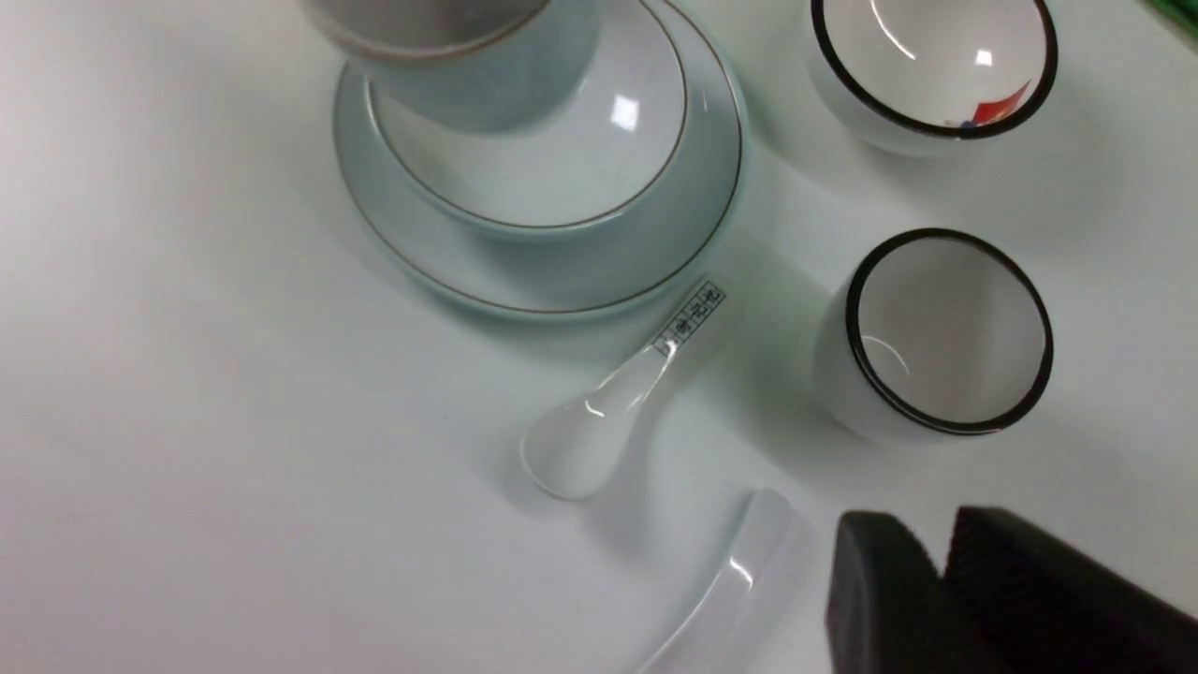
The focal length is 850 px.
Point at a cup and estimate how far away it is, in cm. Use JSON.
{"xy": [933, 344], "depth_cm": 36.1}
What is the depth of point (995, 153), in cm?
43.5
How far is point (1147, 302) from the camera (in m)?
0.420
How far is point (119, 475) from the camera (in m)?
0.328
